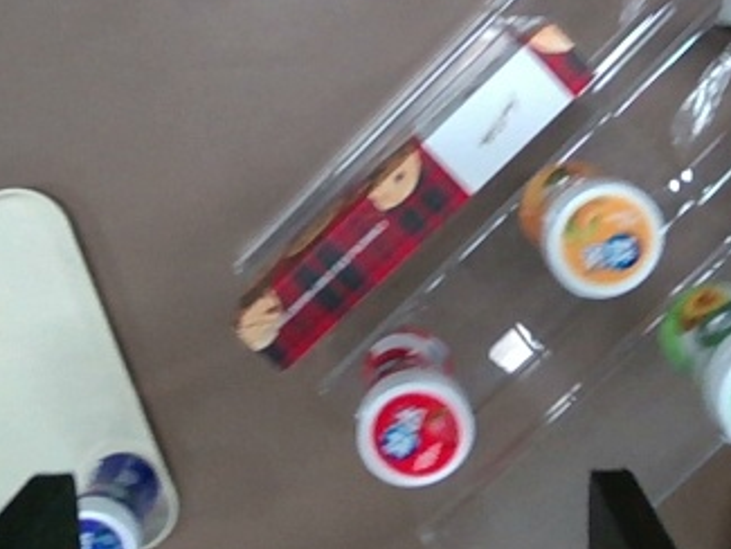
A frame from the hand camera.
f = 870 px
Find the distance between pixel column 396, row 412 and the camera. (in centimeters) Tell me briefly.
The range from the camera to pixel column 396, row 412 is 42.8 centimeters.
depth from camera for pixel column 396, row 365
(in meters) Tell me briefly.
From the viewpoint of this photo, pixel column 396, row 365 is 0.454 meters away.
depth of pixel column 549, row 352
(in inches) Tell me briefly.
From where the picture was taken, pixel column 549, row 352 is about 22.9 inches away.
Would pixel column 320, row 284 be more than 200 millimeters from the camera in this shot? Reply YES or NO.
YES
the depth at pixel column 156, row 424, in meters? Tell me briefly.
The distance between the lens and pixel column 156, row 424 is 0.611 meters.
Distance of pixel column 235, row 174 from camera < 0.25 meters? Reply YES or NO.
NO
